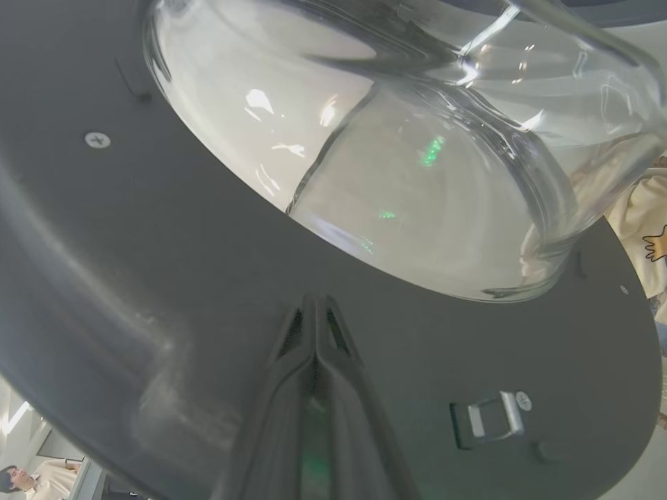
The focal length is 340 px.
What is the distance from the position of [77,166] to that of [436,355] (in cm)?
12.9

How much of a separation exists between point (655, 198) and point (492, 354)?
0.331m

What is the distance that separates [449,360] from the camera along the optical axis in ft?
0.398

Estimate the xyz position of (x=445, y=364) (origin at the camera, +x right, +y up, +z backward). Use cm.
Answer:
(3.8, -3.9, -12.0)

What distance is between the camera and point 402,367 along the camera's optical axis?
11.2cm

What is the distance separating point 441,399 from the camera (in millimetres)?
114

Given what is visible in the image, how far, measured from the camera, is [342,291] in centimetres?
11.5

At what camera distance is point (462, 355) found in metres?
0.125

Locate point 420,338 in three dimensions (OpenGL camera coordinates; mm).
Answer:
(30, -31, -120)

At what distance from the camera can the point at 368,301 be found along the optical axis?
4.64 inches

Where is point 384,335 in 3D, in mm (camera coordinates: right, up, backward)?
(17, -28, -114)

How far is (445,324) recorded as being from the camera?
129 mm

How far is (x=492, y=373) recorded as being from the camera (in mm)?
127

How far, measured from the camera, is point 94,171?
0.311 feet
